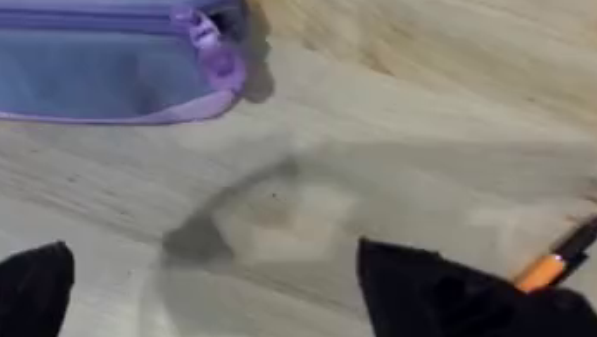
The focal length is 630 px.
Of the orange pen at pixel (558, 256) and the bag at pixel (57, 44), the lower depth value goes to the bag.
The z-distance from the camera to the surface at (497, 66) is 37 centimetres.
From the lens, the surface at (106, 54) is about 28 centimetres away.
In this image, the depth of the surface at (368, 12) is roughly 37 centimetres.
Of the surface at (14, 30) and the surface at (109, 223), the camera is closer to the surface at (14, 30).
